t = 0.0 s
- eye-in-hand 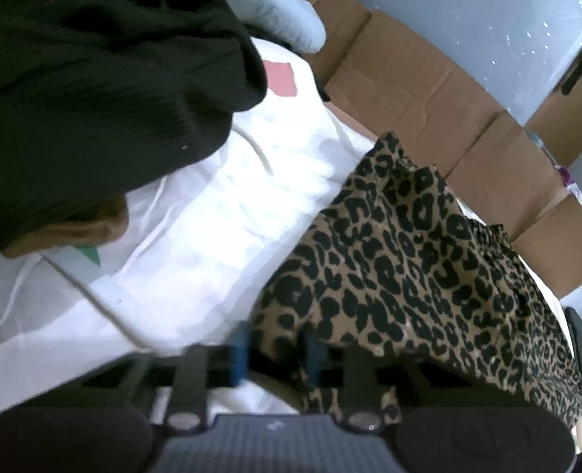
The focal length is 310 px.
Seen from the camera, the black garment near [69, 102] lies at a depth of 6.8cm.
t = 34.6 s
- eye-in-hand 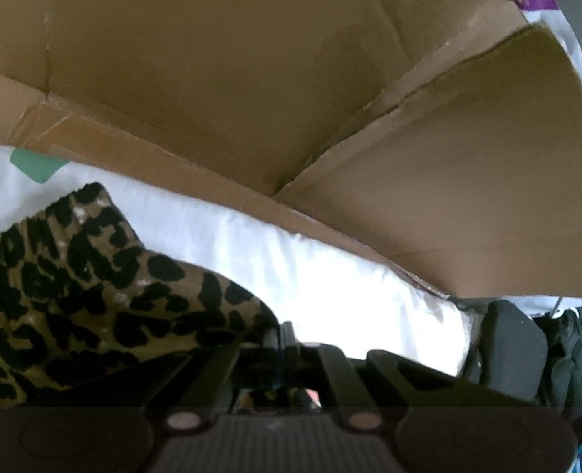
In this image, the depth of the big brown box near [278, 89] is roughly 14.9cm.
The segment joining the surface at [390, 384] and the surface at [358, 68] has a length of 13.2cm.
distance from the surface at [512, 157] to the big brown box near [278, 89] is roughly 12.7cm
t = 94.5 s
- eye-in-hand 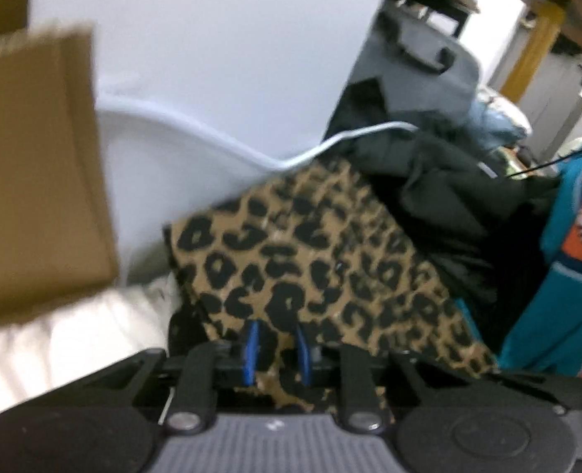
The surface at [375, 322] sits 17.3cm from the camera.
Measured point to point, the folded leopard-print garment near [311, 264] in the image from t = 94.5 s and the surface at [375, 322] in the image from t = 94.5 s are 5.2cm apart.
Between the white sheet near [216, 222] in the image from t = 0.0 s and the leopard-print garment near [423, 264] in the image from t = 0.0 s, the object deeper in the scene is the leopard-print garment.
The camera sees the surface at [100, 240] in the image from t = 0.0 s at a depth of 12.8cm.
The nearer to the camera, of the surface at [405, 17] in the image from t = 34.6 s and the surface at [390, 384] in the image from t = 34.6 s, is the surface at [390, 384] in the image from t = 34.6 s.
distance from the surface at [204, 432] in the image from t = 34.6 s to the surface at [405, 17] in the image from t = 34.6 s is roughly 15.6cm
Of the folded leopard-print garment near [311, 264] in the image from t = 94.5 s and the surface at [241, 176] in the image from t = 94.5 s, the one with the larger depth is the surface at [241, 176] in the image from t = 94.5 s.
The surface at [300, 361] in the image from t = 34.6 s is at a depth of 9.7cm.
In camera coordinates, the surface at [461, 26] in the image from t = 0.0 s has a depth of 37.8cm.
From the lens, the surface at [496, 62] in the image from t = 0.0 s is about 38.5cm away.
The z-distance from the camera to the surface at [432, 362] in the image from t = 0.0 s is 8.0cm.
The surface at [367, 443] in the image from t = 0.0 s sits 4.9cm from the camera.
